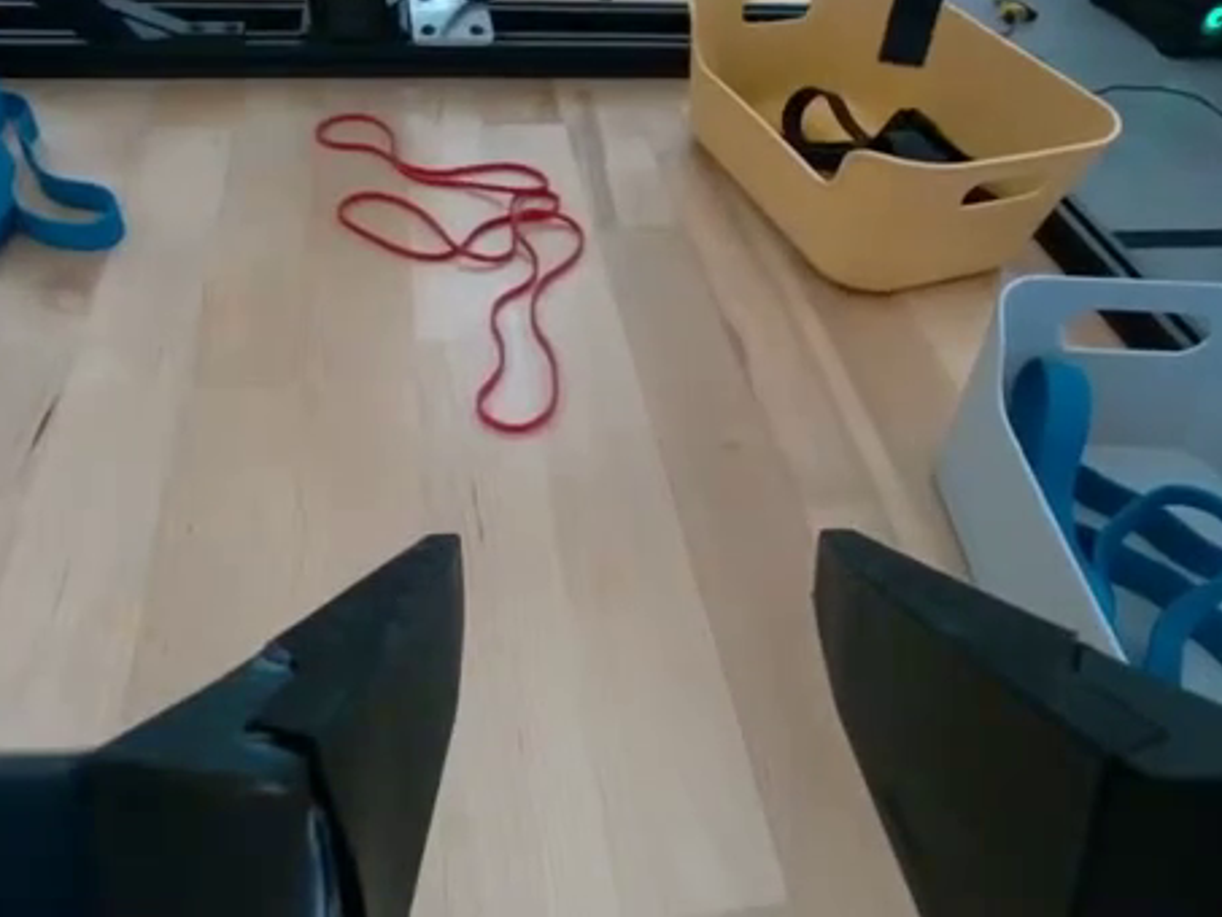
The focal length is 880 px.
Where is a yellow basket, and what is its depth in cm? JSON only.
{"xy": [880, 222], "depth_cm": 39.0}
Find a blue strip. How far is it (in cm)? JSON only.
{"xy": [1185, 583], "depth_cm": 30.2}
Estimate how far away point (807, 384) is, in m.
0.38
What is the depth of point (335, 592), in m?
0.30
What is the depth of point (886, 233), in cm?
39.3
